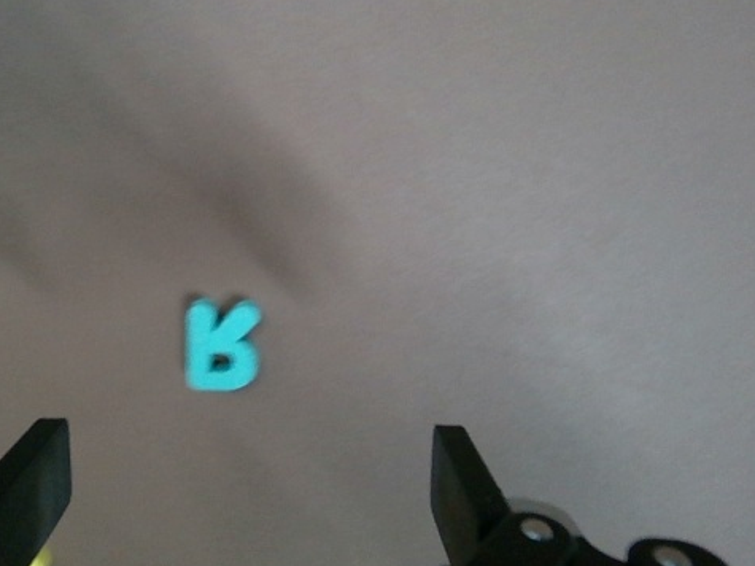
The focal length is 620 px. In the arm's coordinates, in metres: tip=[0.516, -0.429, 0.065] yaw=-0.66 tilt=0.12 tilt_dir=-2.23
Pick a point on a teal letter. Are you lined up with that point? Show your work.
Teal letter: pixel (220, 350)
Going straight down, the gripper lands at: (263, 345)
Offset right in the image ≈ -0.016 m
Offset up in the image ≈ 0.001 m
Image right, in the arm's axes = (cos(yaw), sin(yaw)) = (cos(-0.66), sin(-0.66)) = (0.790, -0.613)
Image up, in the arm's axes = (-sin(yaw), cos(yaw)) = (0.613, 0.790)
Move = offset right * image right + offset up * image up = -0.016 * (0.790, -0.613) + 0.001 * (0.613, 0.790) = (-0.012, 0.011) m
Goal = tip + move = (0.516, -0.429) + (-0.012, 0.011) = (0.504, -0.418) m
Length of the move = sqrt((-0.012)^2 + 0.011^2) = 0.016 m
Lined up (within 0.02 m)? 0.016 < 0.02, so yes
